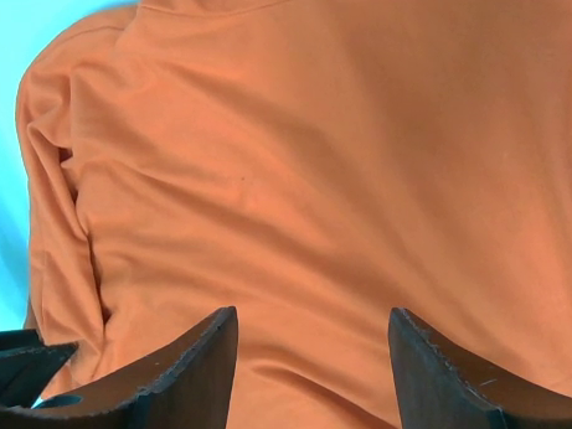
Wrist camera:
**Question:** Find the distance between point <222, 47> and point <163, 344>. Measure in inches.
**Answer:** 9.2 in or so.

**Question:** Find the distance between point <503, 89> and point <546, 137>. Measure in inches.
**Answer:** 1.0 in or so.

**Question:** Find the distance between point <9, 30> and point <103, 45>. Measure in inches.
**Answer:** 3.4 in or so.

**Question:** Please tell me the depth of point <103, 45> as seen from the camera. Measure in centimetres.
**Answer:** Maybe 30.0 cm.

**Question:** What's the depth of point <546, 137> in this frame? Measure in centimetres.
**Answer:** It's 19.6 cm away.

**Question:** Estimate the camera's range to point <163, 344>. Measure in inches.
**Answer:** 15.1 in.

